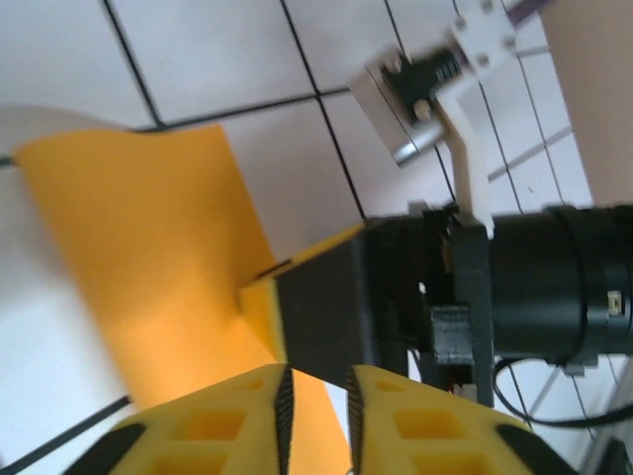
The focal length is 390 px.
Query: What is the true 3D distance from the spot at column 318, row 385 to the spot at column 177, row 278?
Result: 3.7 inches
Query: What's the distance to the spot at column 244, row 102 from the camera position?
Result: 8.0 inches
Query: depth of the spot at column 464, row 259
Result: 4.5 inches
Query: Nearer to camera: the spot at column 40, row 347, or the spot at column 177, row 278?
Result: The spot at column 40, row 347
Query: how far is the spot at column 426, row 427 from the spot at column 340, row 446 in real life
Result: 6.3 inches
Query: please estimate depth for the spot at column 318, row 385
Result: 8.2 inches
